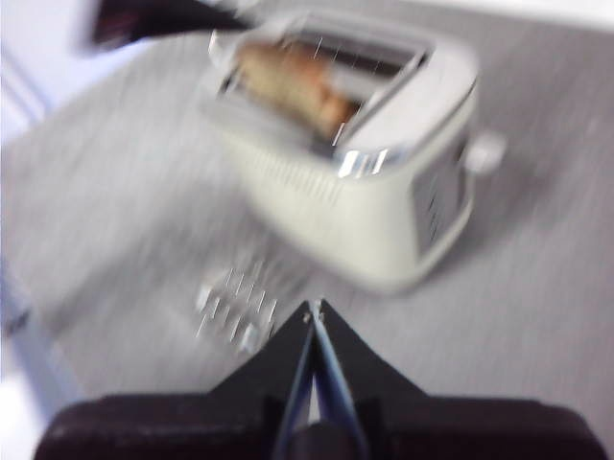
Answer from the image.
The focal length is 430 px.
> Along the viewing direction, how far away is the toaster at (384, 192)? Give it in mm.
About 314 mm.
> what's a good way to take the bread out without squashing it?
grip it lightly by its flat sides near the top and lift it straight up out of the slot.
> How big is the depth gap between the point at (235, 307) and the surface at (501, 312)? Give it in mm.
About 76 mm.
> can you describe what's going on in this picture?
a cream-white toaster with a slice of bread in one of its slots sits on a grey surface, with the gripper's dark jaws at the bottom edge. a blurry dark object pokes in at the upper left, and there's a patch of bright reflections on the surface in front of the toaster. the whole shot is pretty blurry.
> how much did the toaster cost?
i can't tell the price from a photo.
